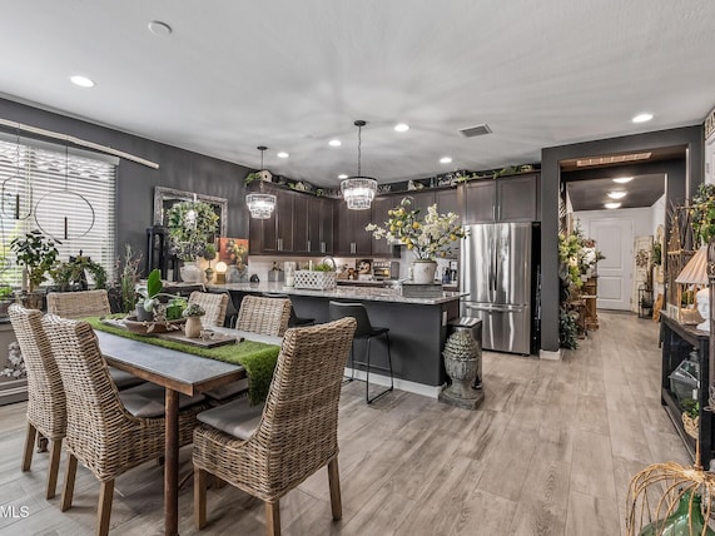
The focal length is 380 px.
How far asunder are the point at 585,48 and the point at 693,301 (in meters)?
2.20

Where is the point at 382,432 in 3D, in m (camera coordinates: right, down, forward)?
(0.18, 1.22, 2.82)

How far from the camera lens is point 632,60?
279 cm

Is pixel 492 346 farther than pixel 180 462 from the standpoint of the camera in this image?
Yes

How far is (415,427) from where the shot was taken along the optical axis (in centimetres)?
292

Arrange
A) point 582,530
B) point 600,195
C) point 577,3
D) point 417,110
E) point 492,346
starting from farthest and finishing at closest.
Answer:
point 600,195
point 492,346
point 417,110
point 577,3
point 582,530

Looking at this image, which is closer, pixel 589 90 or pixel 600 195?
pixel 589 90

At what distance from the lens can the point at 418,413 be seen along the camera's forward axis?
3189mm

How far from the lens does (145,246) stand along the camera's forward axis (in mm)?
4471

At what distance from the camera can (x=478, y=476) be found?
2.27m

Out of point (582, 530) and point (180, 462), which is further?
point (180, 462)

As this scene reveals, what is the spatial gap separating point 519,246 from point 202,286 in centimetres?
415

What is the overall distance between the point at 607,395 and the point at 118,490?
13.4 ft

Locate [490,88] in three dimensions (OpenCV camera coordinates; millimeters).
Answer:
(1094, -1491, 3195)

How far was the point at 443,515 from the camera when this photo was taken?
1.92 metres

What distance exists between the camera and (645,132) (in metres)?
4.28

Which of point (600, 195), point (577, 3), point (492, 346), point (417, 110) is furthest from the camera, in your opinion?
point (600, 195)

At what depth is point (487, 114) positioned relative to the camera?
3.78 metres

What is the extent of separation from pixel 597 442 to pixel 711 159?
9.79 feet

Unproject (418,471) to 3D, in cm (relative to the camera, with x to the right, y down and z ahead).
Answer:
(37, 123, 231)

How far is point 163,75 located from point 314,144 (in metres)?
2.03

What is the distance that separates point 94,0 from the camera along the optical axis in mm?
2074

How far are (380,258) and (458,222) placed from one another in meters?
1.74
